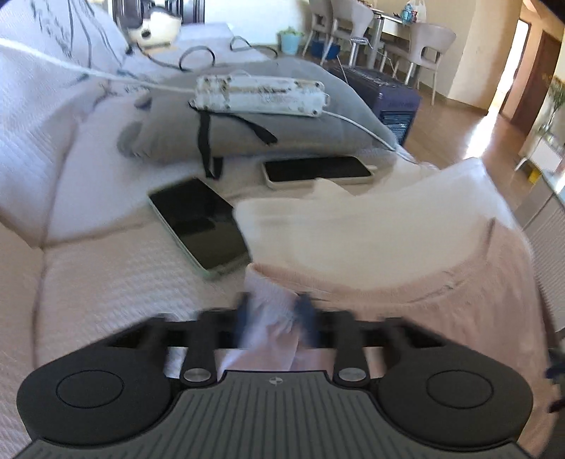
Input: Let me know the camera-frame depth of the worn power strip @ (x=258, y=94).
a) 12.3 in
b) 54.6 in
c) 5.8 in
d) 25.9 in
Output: a
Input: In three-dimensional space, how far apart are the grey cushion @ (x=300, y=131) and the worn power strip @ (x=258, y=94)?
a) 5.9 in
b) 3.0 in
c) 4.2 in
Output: b
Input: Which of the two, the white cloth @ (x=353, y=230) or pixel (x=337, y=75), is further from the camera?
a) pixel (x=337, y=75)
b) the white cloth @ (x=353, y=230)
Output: a
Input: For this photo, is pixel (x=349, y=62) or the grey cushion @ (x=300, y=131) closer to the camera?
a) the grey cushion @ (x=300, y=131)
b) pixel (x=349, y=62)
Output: a
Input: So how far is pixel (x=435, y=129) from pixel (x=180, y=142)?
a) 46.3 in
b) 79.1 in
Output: b
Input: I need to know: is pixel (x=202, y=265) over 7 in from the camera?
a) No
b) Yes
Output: b
